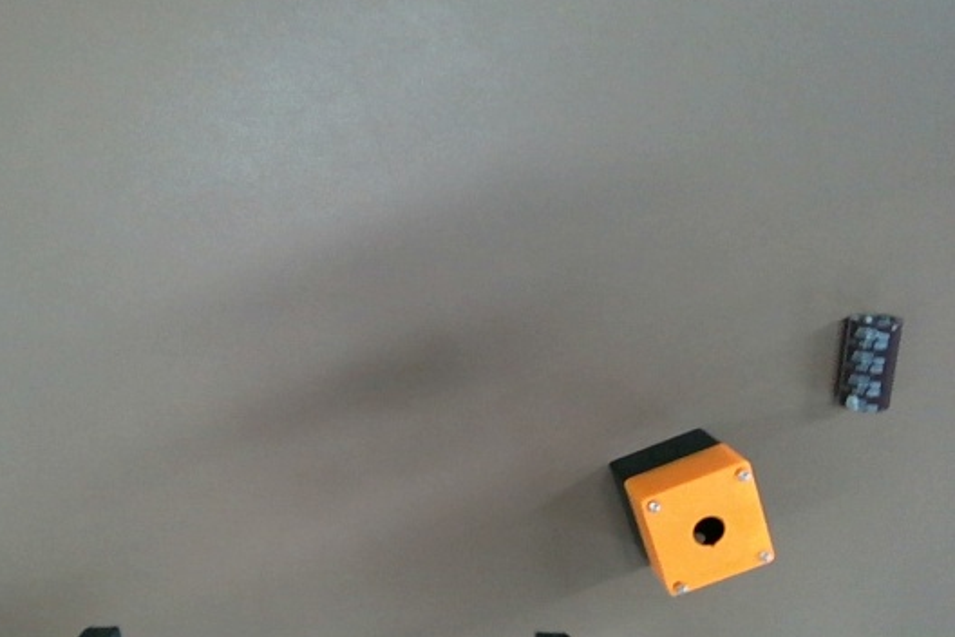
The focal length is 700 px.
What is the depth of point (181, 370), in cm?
47.5
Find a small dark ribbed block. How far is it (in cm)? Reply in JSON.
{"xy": [867, 364], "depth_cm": 46.2}
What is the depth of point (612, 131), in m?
0.435
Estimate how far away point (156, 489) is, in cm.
50.2
